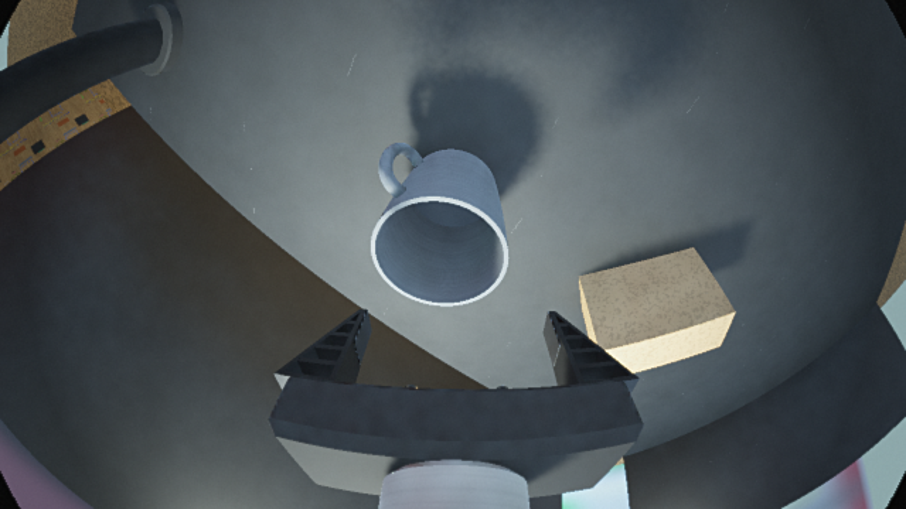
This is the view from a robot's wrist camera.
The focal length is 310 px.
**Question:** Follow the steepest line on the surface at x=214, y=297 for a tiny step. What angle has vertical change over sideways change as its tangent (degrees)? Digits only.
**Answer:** 90

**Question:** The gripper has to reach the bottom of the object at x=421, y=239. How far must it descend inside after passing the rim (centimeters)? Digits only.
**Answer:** 10.0

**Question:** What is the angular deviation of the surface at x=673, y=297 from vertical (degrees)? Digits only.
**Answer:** 0

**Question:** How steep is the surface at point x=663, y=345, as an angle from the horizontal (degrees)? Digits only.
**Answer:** 0

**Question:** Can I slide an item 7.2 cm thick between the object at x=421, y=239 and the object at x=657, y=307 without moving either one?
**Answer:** yes

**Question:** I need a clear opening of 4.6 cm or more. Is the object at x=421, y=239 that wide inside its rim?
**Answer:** yes

